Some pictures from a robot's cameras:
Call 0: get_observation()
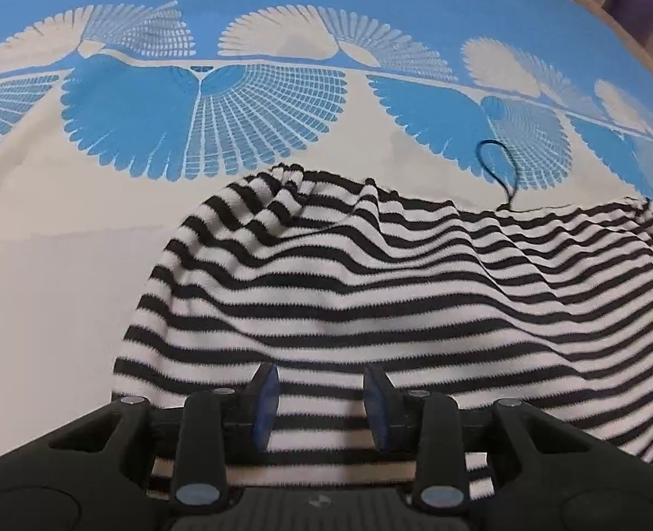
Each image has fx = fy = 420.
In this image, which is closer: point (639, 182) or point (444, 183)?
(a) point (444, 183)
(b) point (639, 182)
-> (a) point (444, 183)
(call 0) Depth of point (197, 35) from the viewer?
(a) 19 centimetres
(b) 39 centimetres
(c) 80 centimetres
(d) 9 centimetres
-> (b) 39 centimetres
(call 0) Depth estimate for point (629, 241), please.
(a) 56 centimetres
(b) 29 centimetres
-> (b) 29 centimetres
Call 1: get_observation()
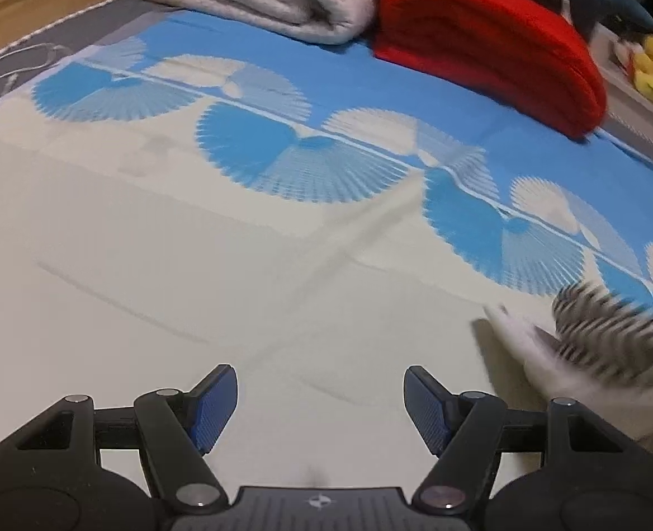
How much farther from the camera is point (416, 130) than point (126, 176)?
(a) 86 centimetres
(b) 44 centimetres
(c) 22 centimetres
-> (c) 22 centimetres
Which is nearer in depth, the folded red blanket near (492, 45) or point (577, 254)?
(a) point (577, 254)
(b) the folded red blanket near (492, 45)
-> (a) point (577, 254)
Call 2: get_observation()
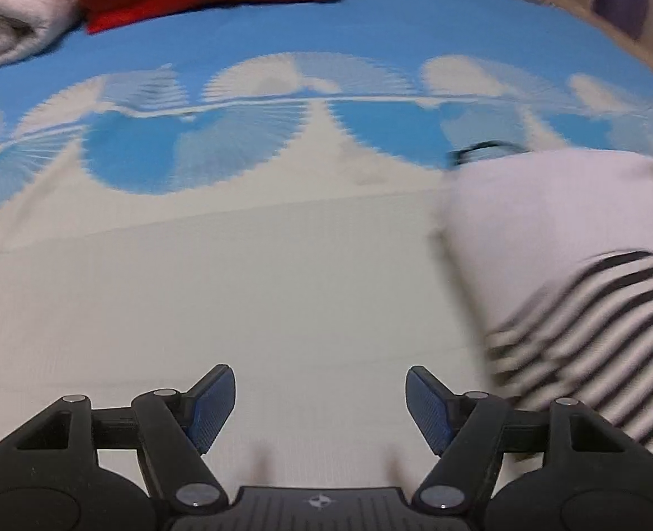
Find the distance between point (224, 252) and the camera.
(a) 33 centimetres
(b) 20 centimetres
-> (a) 33 centimetres
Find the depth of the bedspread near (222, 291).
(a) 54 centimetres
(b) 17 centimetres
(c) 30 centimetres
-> (c) 30 centimetres
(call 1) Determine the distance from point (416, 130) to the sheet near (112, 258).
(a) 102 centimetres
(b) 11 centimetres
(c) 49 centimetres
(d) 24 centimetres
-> (c) 49 centimetres
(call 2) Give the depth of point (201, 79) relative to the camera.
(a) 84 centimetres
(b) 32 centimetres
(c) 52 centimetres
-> (c) 52 centimetres
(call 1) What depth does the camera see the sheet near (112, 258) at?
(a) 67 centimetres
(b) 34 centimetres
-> (b) 34 centimetres
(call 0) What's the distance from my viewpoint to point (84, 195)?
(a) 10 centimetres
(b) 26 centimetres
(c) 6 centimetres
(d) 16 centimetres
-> (b) 26 centimetres
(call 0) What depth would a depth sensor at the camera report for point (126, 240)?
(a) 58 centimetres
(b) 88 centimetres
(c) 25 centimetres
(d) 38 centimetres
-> (c) 25 centimetres
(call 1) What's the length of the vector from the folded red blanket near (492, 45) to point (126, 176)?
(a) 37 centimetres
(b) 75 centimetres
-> (b) 75 centimetres
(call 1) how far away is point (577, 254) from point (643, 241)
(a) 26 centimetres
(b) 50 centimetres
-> (a) 26 centimetres
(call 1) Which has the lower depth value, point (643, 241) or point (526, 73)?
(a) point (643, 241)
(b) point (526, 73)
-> (a) point (643, 241)
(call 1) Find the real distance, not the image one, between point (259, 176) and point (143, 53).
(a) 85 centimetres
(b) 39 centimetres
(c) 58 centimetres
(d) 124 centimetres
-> (b) 39 centimetres
